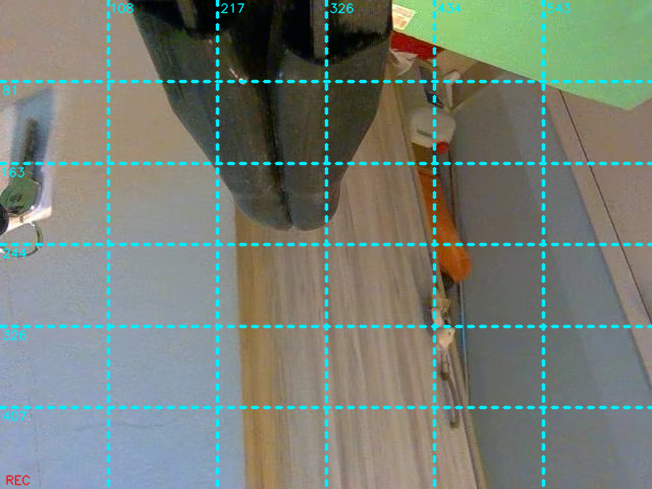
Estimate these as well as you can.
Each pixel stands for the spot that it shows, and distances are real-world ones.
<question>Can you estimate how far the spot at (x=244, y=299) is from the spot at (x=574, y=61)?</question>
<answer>50.1cm</answer>
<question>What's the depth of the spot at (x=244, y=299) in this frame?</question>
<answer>47.3cm</answer>
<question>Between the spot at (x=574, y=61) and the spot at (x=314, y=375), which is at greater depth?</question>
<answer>the spot at (x=314, y=375)</answer>
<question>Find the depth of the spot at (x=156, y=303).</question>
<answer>41.6cm</answer>
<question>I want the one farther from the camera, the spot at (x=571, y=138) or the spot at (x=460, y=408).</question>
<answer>the spot at (x=571, y=138)</answer>
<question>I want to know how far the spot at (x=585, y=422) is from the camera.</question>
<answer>88.1cm</answer>
